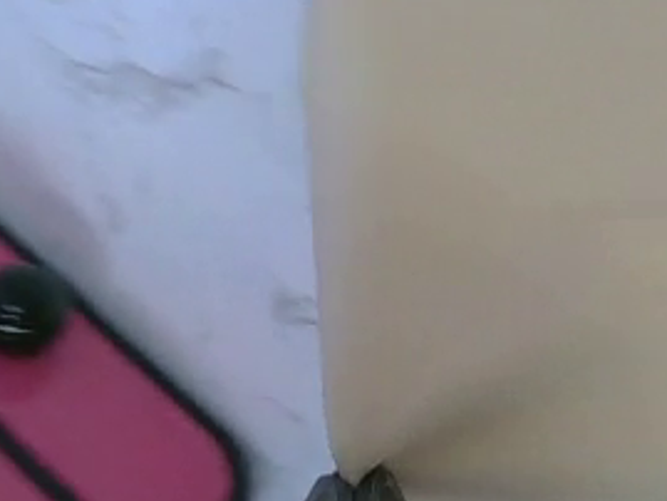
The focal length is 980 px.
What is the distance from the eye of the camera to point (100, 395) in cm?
31.8

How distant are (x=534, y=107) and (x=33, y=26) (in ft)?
0.561

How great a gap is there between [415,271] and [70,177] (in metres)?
0.145

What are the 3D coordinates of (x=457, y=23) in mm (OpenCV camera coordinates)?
(28, -50, 224)

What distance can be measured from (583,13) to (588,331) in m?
0.069

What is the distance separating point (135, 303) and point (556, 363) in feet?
0.533

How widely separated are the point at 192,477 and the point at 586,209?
158 millimetres

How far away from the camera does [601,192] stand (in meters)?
0.217

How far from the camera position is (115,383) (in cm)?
32.3

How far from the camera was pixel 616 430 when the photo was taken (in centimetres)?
22.3

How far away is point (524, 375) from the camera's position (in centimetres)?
22.8

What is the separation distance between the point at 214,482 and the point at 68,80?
5.30 inches

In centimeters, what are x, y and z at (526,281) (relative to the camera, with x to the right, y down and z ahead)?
(4.5, 0.7, 22.6)

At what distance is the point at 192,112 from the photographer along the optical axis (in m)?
0.290

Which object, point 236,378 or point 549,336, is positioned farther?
point 236,378

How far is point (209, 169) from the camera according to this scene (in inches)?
11.54

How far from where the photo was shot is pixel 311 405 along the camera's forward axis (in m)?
0.303

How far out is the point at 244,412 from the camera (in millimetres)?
323

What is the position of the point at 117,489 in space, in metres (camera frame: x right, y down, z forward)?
(-0.066, 0.073, 0.294)
